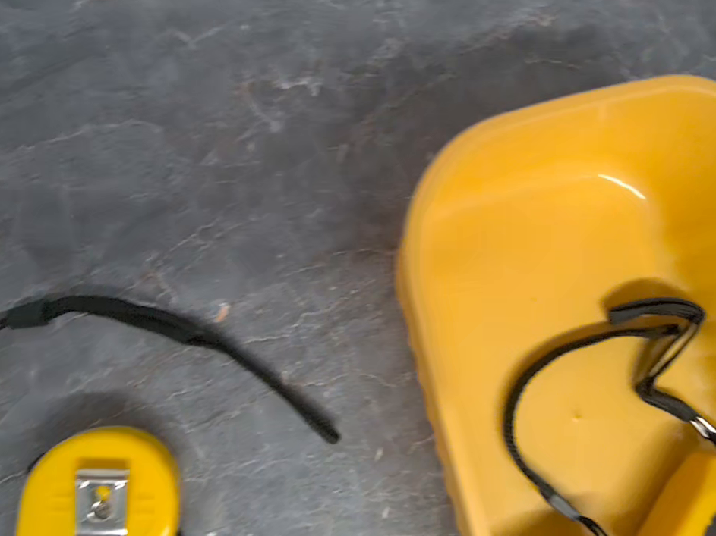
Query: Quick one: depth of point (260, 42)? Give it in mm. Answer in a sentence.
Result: The range from the camera to point (260, 42) is 245 mm.
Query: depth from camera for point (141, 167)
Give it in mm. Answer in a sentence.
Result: The z-distance from the camera to point (141, 167) is 227 mm.
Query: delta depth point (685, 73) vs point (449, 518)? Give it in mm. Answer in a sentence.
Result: The depth of point (685, 73) exceeds that of point (449, 518) by 56 mm.
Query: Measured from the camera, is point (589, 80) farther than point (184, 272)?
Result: yep
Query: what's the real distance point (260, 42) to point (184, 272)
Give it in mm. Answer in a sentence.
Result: Point (260, 42) and point (184, 272) sit about 107 mm from each other.
